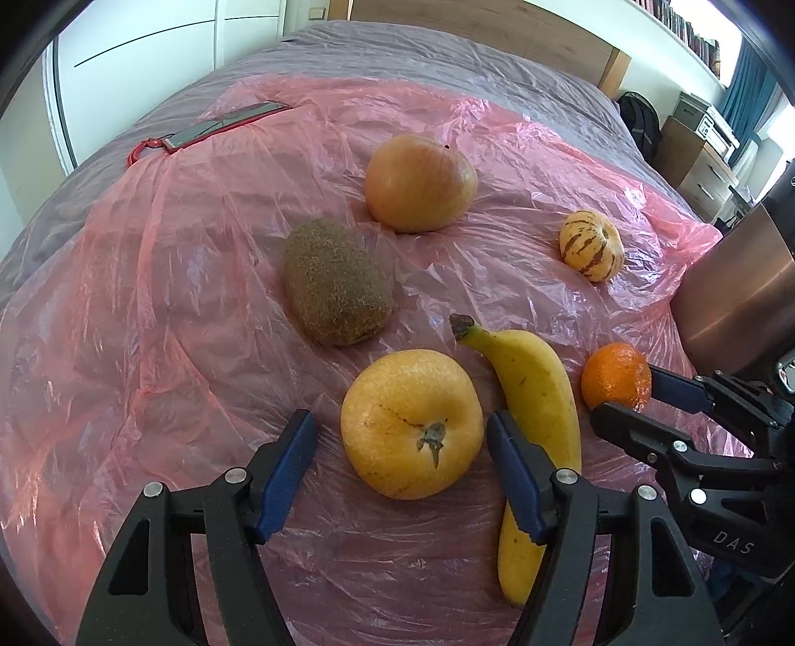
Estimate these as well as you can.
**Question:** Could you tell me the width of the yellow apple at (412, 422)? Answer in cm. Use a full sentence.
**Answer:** The breadth of the yellow apple at (412, 422) is about 4.8 cm.

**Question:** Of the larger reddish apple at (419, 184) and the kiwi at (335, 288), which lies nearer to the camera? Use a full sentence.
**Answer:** For the larger reddish apple at (419, 184) versus the kiwi at (335, 288), closer to the camera is the kiwi.

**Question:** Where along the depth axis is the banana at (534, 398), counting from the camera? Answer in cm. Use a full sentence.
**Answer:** Relative to the camera, the banana at (534, 398) sits at a depth of 11.6 cm.

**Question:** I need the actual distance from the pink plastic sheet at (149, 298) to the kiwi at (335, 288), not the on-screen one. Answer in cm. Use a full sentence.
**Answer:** The real-world distance between the pink plastic sheet at (149, 298) and the kiwi at (335, 288) is approximately 10.1 cm.

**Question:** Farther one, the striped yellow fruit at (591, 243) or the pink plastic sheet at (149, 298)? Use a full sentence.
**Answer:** Of the striped yellow fruit at (591, 243) and the pink plastic sheet at (149, 298), the one farther from the camera is the striped yellow fruit.

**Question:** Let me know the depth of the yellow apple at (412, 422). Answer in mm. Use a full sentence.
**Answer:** The distance from the camera to the yellow apple at (412, 422) is 90 mm.

